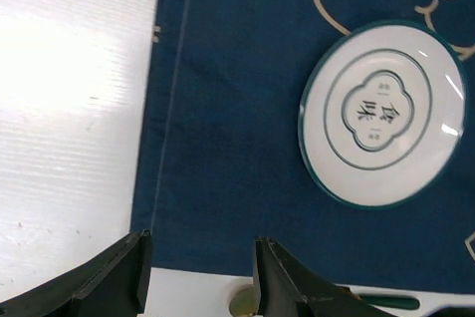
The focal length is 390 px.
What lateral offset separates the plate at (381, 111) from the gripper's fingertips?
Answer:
Right: 0.169 meters.
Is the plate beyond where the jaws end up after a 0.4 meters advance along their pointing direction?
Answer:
No.
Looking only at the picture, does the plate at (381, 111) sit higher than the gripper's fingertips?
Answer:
Yes.
